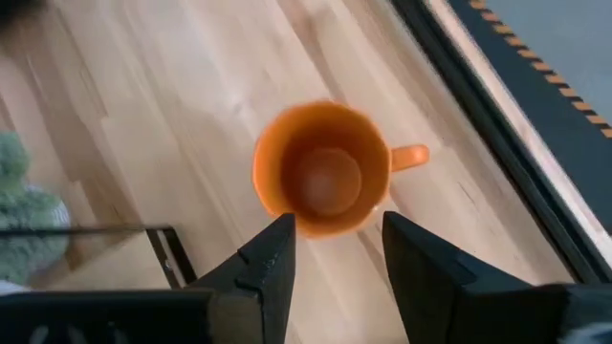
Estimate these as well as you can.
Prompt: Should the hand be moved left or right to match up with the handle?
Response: right

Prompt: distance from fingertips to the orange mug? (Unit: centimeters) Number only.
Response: 17.8

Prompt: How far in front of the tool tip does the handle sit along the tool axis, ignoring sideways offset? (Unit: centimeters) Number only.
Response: 9.8

